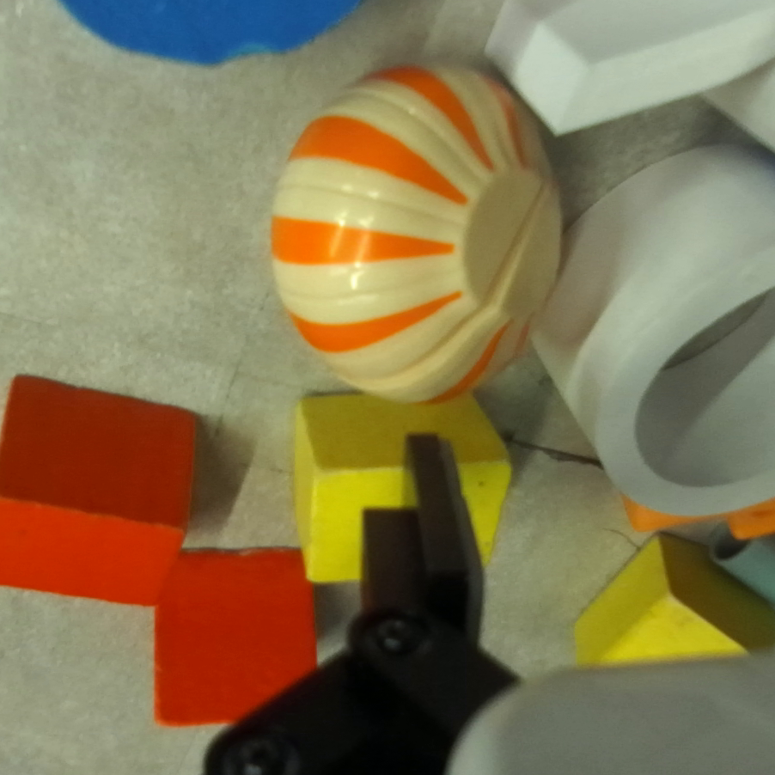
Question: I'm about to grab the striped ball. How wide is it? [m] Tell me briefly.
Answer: Looks like 0.047m.

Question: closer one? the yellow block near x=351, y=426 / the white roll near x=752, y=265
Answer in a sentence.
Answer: That's the white roll.

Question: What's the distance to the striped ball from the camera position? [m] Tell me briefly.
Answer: Looks like 0.136m.

